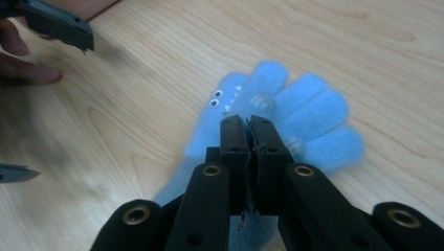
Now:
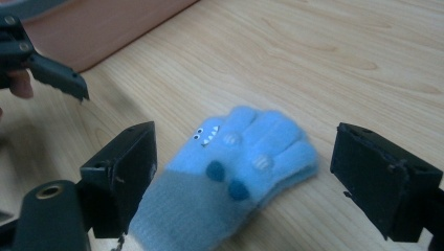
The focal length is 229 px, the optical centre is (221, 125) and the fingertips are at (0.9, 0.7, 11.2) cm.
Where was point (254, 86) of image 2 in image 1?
[277, 58]
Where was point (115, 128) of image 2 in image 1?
[113, 108]
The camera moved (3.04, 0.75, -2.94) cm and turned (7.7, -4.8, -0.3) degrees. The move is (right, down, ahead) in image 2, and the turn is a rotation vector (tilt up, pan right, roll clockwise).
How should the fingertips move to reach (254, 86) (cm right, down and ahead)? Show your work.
Match in image 1: (277, 58)
Lens distortion: small
Corrected for the turn = (277, 58) rotated by (-7.7, 4.8, 0.3) degrees = (296, 89)
Disparity in x = 296 - 254 = 42 px
Pixels from centre = 296 - 221 = 75 px
Depth = (focal length * move right - pixels from centre * move ahead) / disparity = (229 * 3.04 - 75 * (-2.94)) / 42 = (696.16 - (-220.5)) / 42 = 916.66 / 42 = 21.8 cm
Right of the camera = (x - centre x) * depth / focal length = (254 - 221) * 21.8 / 229 = 3.1 cm
Down from the camera = (y - centre y) * depth / focal length = (86 - 125) * 21.8 / 229 = -3.7 cm
Offset = (right, down, depth) - fingertips = (3.1, -3.7, 21.8) - (0.9, 0.7, 11.2) = (2.2, -4.4, 10.6) cm
Between the fingers? no
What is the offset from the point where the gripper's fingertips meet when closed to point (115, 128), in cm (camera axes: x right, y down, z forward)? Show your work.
Match in image 1: (113, 108)
Lens distortion: small
Corrected for the turn = (113, 108) rotated by (-7.7, 4.8, 0.3) degrees = (136, 138)
Disparity in x = 136 - 115 = 21 px
Pixels from centre = 136 - 221 = -85 px
Depth = (focal length * move right - pixels from centre * move ahead) / disparity = (229 * 3.04 - (-85) * (-2.94)) / 21 = (696.16 - 249.9) / 21 = 446.26 / 21 = 21.3 cm
Right of the camera = (x - centre x) * depth / focal length = (115 - 221) * 21.3 / 229 = -9.9 cm
Down from the camera = (y - centre y) * depth / focal length = (128 - 125) * 21.3 / 229 = 0.3 cm
Offset = (right, down, depth) - fingertips = (-9.9, 0.3, 21.3) - (0.9, 0.7, 11.2) = (-10.8, -0.4, 10.1) cm
Between the fingers? no
